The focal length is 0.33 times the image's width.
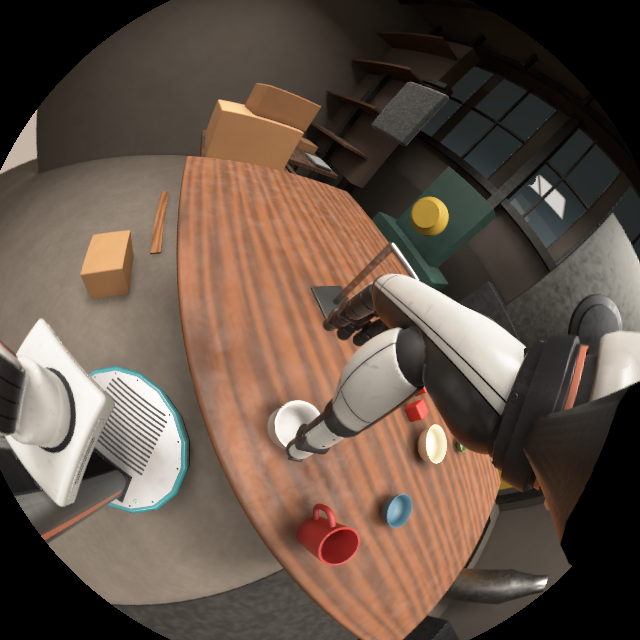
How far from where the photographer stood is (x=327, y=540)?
0.237 metres

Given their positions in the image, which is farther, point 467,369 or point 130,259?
point 130,259

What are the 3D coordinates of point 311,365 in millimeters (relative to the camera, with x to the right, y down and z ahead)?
(-18, 95, 439)

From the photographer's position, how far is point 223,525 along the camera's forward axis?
0.640 meters

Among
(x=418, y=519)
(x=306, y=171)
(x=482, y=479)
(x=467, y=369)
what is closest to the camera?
(x=467, y=369)

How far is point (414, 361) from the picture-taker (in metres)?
0.091

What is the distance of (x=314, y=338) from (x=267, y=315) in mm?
117

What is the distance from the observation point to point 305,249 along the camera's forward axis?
2.085 ft

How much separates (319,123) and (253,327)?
3702 mm

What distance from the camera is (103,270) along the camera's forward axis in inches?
28.13

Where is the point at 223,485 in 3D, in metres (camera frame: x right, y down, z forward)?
(-0.495, 0.848, 0.779)

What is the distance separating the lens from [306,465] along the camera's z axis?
0.320 meters

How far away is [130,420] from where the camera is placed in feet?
1.770

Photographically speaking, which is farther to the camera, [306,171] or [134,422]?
[306,171]

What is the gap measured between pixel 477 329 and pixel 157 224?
6.673ft

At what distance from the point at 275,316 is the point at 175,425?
67.8 centimetres

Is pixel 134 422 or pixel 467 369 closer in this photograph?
pixel 467 369

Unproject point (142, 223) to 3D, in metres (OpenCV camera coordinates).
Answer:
(-1.501, -0.816, 1.223)

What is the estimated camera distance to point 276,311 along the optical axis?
46.3cm

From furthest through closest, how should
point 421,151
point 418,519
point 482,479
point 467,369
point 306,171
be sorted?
1. point 306,171
2. point 421,151
3. point 482,479
4. point 418,519
5. point 467,369

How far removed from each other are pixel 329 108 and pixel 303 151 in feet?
4.195

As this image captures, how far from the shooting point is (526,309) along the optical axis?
116.9 centimetres

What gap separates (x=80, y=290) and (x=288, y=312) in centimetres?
154.1
